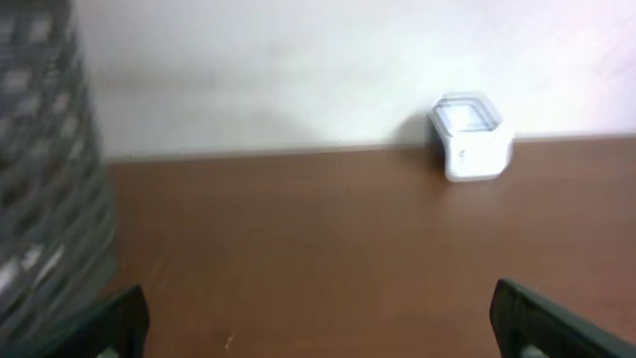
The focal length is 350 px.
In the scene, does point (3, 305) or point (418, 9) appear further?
point (418, 9)

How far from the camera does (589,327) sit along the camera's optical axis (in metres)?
0.07

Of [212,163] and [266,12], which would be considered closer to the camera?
[266,12]

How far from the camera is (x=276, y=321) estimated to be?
30.7 centimetres

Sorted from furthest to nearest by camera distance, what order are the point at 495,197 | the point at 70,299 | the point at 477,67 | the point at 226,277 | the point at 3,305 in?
1. the point at 477,67
2. the point at 495,197
3. the point at 226,277
4. the point at 70,299
5. the point at 3,305

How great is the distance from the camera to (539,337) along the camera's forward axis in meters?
0.07

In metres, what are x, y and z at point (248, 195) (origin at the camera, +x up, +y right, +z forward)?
(-0.023, -0.099, 0.500)

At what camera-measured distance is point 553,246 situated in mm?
377

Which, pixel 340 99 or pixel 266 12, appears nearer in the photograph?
pixel 266 12

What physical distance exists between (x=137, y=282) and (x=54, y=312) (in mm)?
82

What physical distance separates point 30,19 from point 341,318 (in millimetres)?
316

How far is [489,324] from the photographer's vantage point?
11.65 inches

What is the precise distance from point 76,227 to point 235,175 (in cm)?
27.3

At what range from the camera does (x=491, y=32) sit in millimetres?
553

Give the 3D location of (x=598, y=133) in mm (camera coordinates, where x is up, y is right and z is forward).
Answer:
(85, 526, 641)

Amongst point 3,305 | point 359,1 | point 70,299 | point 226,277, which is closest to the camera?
point 3,305

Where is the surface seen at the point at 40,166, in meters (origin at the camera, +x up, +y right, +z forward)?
(0.009, -0.197, 0.248)

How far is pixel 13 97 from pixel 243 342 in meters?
0.24

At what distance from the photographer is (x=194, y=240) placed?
0.41m

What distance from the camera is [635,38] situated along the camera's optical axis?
0.56 m

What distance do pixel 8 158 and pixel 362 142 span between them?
1.659ft

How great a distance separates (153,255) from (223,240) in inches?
3.02

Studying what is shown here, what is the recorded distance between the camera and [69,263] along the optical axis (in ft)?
0.96
